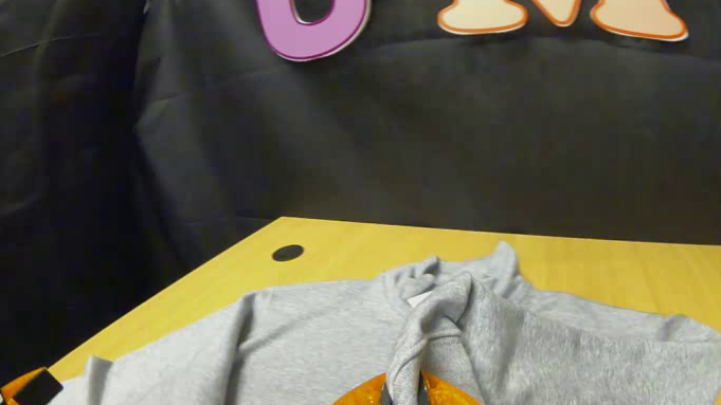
The z-distance from the camera to the light yellow-brown wooden table at pixel x=628, y=287 is 12.1 in.
The spot at x=357, y=48 and the spot at x=330, y=360 differ in depth, and the closer of them is the spot at x=330, y=360.
Of the spot at x=484, y=215 and the spot at x=178, y=238, the camera is farther from the spot at x=178, y=238.
The vector from the spot at x=609, y=219 to the light yellow-brown wooden table at pixel x=628, y=287 has a length of 5.9 in.
The photo places the spot at x=609, y=219 at a depth of 16.3 in.
The distance between the lens and the spot at x=174, y=374 is 10.2 in.
